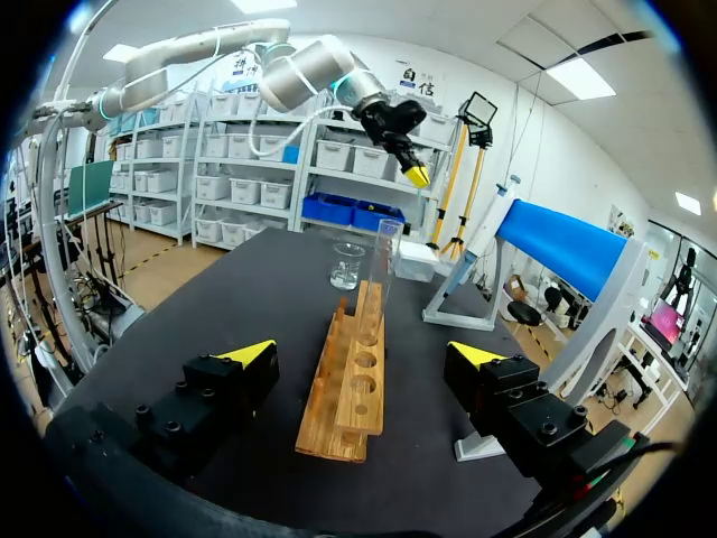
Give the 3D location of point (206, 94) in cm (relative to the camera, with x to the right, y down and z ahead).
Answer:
(-165.4, -177.0, 159.9)

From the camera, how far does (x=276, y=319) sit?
0.358 meters

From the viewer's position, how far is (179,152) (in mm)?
1751

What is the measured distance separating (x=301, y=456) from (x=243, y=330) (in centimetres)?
21.1

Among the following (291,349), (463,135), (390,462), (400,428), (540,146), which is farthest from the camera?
(540,146)

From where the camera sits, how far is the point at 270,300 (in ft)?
1.321

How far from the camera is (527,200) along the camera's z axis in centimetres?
226.4

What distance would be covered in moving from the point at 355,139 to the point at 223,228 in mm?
1536

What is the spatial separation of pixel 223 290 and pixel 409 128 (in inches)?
18.50

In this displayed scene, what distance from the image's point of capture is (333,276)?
0.494 metres

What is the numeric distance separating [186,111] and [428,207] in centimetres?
277.7

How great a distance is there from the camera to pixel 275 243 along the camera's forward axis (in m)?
0.662

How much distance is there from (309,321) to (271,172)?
237.0 centimetres

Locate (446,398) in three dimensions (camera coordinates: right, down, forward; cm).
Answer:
(11.2, 18.3, 26.6)

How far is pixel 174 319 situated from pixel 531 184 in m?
3.170

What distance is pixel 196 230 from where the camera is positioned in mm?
2068

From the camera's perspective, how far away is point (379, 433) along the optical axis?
0.457ft

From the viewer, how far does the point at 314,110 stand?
63.19 inches

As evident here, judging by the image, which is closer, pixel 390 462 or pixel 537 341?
pixel 390 462

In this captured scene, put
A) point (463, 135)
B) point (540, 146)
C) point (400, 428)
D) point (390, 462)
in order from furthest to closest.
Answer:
1. point (540, 146)
2. point (463, 135)
3. point (400, 428)
4. point (390, 462)

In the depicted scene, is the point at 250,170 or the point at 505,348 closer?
the point at 505,348

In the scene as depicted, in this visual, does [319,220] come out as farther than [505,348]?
Yes

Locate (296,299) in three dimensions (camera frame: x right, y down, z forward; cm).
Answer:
(-12.5, 7.0, 42.5)
